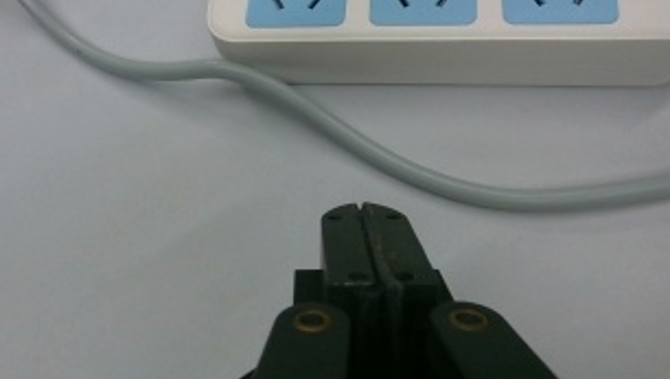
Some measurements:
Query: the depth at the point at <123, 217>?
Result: 177 mm
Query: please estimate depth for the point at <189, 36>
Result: 202 mm
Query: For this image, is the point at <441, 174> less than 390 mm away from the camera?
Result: yep
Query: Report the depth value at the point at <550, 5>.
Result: 154 mm
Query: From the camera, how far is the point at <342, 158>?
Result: 177 mm
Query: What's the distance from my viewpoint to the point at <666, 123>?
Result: 170 mm
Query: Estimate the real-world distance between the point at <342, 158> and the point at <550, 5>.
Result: 84 mm
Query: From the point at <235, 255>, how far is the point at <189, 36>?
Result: 98 mm
